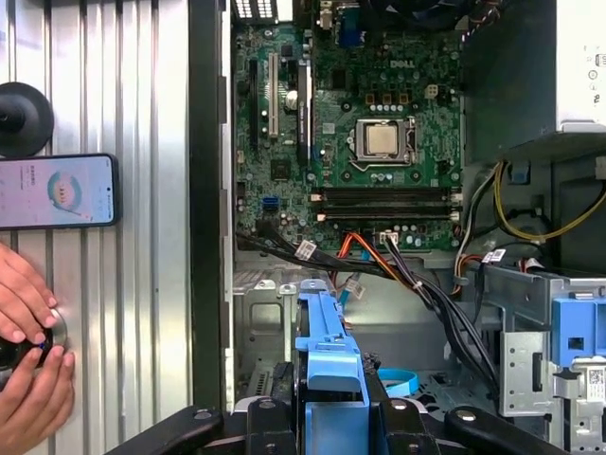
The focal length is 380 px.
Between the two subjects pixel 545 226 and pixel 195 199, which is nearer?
pixel 195 199

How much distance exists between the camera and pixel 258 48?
1.318 ft

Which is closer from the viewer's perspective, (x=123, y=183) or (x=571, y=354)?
(x=571, y=354)

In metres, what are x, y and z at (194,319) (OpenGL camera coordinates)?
(-0.072, -0.058, -0.247)

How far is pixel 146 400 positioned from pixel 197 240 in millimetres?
279

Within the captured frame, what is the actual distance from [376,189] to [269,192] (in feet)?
0.375

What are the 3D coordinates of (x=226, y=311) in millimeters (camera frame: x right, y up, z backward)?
(-52, -54, -254)

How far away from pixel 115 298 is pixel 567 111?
46.0 centimetres

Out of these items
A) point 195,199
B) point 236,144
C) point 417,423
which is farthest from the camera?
point 236,144

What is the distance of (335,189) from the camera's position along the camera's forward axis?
1.303ft

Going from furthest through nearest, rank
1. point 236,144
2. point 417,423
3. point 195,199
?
point 236,144, point 195,199, point 417,423

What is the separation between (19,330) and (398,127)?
441mm

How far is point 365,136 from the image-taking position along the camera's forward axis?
40.0 cm

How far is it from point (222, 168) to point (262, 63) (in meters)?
0.203

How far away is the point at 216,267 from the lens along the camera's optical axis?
0.247m

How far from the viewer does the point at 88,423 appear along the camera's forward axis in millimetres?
423

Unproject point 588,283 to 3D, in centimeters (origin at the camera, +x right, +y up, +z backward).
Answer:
(19.9, -3.6, -25.8)

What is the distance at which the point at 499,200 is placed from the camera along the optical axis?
0.382 m

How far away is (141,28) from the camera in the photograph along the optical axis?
0.416m

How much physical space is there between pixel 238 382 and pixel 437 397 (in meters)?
0.209

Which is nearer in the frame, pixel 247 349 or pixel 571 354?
pixel 571 354

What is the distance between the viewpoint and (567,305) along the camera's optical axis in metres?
0.255

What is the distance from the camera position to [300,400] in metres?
0.125
